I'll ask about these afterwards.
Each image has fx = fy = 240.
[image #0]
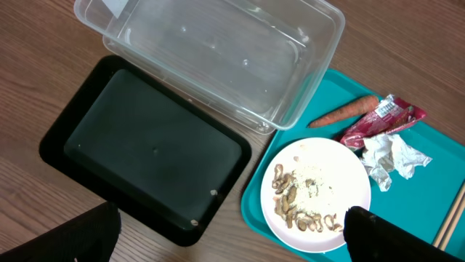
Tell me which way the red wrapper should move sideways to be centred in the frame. Left
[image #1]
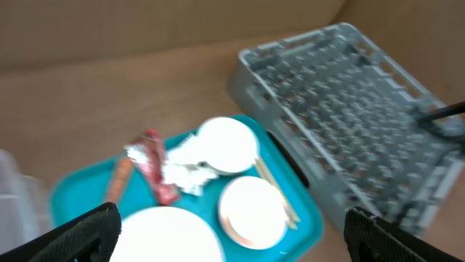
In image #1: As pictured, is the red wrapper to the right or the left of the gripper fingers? Left
